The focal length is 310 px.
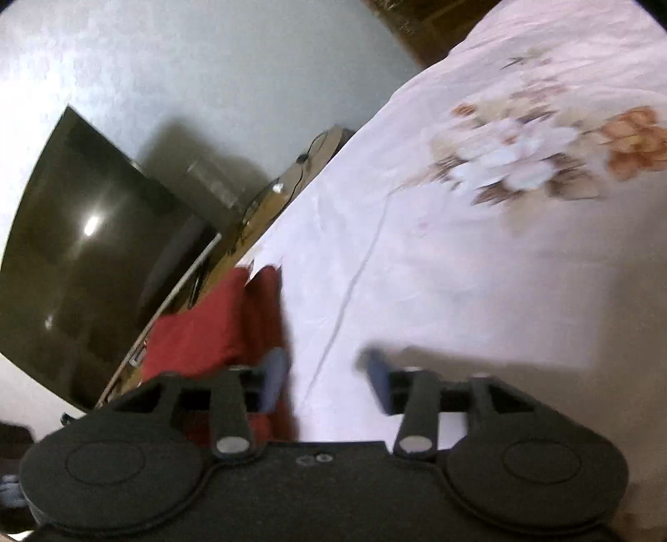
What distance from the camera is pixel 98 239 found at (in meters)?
0.824

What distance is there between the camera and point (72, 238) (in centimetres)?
78.6

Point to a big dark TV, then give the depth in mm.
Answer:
[83, 246], 813 mm

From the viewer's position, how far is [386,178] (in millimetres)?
292

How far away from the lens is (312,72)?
1025mm

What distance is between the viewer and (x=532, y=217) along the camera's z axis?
0.141 m

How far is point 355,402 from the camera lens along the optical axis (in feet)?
0.520

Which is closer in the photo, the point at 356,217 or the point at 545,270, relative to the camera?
the point at 545,270

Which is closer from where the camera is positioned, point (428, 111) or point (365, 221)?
point (365, 221)

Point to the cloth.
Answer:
[216,321]

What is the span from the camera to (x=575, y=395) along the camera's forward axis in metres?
0.081

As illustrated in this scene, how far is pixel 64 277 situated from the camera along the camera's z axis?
0.822 meters

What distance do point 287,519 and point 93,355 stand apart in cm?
135.6

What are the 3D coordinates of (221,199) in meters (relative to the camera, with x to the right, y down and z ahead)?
(-0.361, -0.289, 1.004)

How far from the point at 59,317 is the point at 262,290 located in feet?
3.689

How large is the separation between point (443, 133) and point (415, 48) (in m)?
1.060

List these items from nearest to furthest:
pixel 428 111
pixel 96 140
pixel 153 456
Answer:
pixel 153 456 → pixel 428 111 → pixel 96 140

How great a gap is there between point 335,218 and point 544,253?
0.224m

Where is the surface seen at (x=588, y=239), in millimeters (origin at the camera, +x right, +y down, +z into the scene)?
(125, -20, 107)
